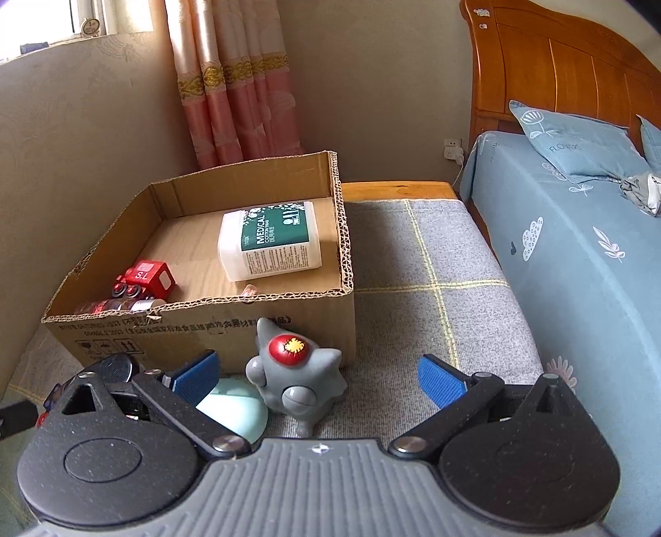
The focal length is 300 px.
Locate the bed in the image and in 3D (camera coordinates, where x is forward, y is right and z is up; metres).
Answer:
(578, 269), at (0.467, 0.536, 0.029)

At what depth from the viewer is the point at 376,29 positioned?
2.979 ft

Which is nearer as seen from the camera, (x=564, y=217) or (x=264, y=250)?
(x=264, y=250)

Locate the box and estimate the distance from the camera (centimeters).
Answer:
[198, 331], 18.1 centimeters

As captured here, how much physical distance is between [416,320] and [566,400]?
18.2cm

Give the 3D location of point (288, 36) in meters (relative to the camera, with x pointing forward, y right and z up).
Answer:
(0.956, -0.123, 1.003)

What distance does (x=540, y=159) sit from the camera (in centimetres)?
75.0

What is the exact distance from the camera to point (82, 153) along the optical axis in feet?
1.202

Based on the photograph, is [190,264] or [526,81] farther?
[526,81]

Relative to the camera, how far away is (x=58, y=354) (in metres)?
0.246

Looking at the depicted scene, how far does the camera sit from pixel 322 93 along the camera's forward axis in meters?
1.128

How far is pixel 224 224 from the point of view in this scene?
26.1cm

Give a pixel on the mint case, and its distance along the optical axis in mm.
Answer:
[236, 409], 180 mm

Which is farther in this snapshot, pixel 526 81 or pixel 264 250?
pixel 526 81

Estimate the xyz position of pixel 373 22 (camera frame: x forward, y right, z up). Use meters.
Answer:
(0.887, 0.216, 1.039)

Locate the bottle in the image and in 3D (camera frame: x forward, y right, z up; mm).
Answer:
(269, 244), at (241, -40, 31)

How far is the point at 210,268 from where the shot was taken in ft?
0.961

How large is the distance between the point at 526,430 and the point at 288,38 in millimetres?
1386

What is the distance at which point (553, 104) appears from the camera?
81.3cm

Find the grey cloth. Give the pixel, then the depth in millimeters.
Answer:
(434, 269), 286 millimeters

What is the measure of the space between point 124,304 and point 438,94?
1353mm

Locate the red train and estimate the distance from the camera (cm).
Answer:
(145, 281), 24.6 cm

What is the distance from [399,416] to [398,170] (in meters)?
1.340
